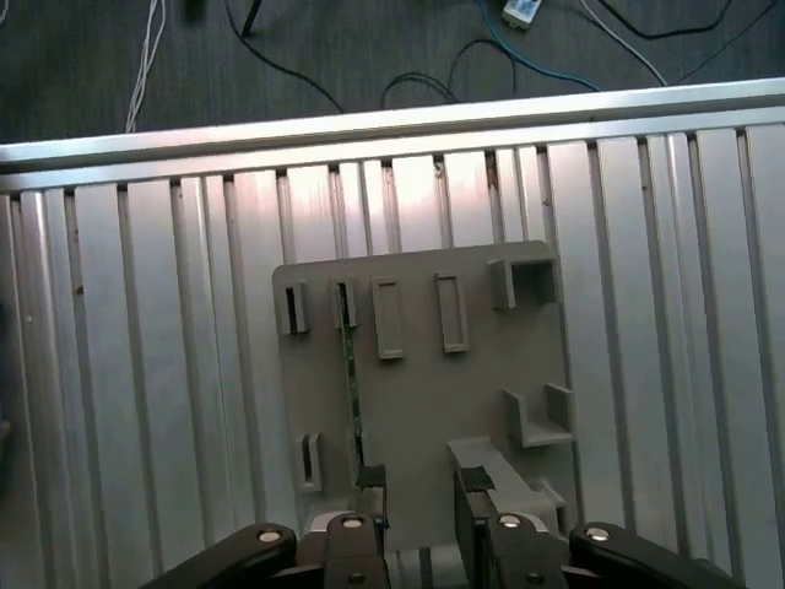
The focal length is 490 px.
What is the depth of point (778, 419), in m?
0.371
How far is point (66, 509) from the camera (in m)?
0.355
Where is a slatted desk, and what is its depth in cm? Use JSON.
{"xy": [149, 369], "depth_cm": 35.9}
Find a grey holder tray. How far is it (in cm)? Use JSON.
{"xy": [417, 393], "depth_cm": 35.8}
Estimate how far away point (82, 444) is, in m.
0.356
